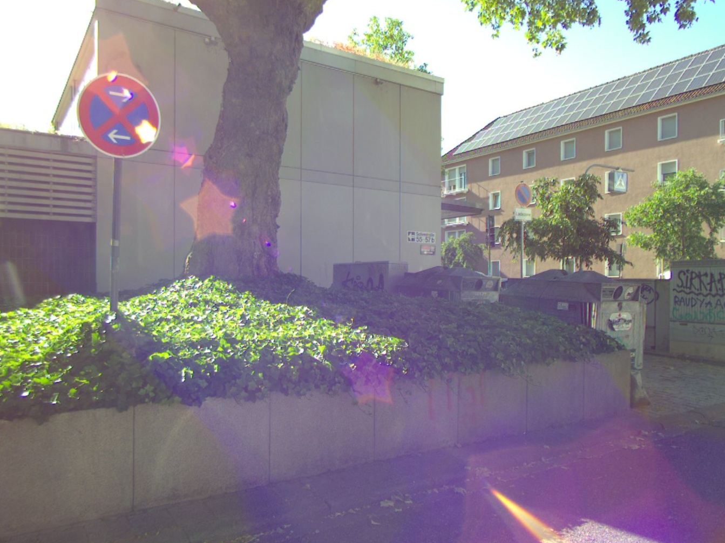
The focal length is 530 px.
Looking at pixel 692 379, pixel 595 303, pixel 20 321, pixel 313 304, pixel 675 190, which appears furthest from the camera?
pixel 675 190

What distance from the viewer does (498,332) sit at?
5649 mm

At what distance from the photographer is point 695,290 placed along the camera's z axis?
11304 mm

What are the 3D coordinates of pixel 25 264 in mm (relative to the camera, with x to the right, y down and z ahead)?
(-7201, -149, 10658)

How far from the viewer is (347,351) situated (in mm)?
4430

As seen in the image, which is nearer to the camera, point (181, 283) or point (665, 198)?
point (181, 283)

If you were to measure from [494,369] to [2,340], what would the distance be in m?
4.43

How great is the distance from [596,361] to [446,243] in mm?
40433

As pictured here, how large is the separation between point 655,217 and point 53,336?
91.3 ft

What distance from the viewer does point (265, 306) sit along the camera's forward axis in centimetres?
549

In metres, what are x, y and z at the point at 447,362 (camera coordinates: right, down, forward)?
(0.77, 0.81, 5.01)

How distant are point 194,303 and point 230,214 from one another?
2.05 metres

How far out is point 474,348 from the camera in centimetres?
529

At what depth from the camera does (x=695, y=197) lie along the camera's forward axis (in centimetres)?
2579

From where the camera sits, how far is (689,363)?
10384 millimetres

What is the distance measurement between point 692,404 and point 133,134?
23.7ft

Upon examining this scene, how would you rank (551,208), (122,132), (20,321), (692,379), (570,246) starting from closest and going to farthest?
1. (122,132)
2. (20,321)
3. (692,379)
4. (570,246)
5. (551,208)

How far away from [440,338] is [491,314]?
1512mm

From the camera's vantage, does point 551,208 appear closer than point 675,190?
Yes

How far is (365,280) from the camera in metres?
11.0

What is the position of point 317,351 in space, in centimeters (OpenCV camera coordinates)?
(-37, 63, 430)

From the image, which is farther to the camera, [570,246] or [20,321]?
[570,246]

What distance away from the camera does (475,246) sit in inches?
1771
